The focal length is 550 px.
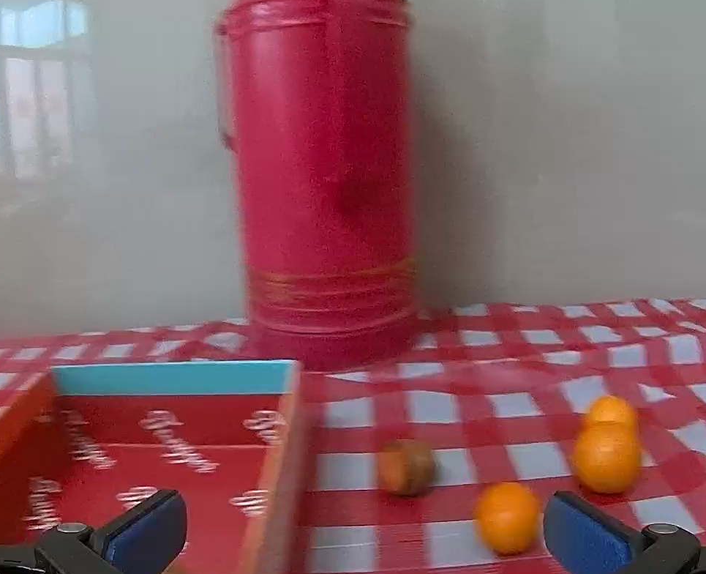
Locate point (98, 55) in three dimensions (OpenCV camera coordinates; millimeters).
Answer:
(-261, -248, 488)

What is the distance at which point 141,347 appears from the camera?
1.568 ft

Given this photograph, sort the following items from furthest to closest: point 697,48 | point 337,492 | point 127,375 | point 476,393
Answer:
point 697,48, point 476,393, point 127,375, point 337,492

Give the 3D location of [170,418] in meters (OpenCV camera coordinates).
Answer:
(-0.112, 0.077, 0.313)

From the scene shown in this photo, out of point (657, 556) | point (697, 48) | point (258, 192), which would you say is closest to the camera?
point (657, 556)

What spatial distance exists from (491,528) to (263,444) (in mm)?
152

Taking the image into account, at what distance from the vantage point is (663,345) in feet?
1.281

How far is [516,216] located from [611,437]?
0.319 meters

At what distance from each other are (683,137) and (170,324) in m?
0.591

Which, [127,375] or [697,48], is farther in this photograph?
[697,48]

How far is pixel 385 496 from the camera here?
0.270 m

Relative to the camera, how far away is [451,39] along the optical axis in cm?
48.4

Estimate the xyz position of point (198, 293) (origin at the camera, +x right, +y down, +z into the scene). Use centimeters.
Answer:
(-16.1, 0.5, 55.6)

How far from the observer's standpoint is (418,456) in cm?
26.3

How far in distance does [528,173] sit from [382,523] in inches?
15.29

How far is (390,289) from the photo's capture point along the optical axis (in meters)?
0.413

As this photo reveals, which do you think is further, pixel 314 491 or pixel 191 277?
pixel 191 277

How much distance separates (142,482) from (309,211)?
0.209 meters

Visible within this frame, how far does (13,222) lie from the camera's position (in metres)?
0.537

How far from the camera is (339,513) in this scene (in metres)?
0.259

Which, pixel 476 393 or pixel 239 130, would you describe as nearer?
pixel 476 393

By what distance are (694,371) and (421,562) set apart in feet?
0.942

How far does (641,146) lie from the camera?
504 millimetres
